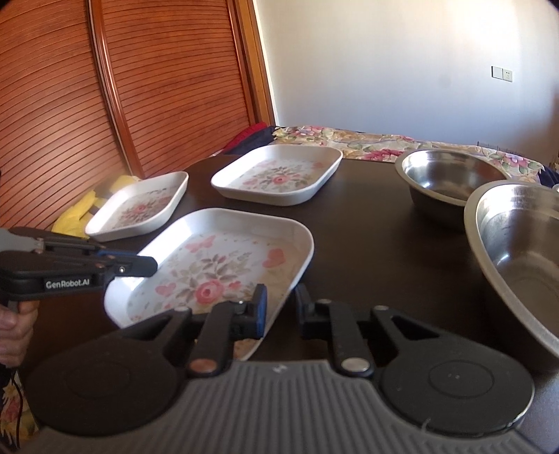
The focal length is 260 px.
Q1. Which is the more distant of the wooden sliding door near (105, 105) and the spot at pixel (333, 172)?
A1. The wooden sliding door near (105, 105) sits farther back.

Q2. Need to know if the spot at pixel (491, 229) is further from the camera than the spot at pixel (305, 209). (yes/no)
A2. No.

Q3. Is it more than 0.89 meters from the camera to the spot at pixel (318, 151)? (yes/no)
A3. No.

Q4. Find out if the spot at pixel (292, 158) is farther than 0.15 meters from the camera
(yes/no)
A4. Yes.

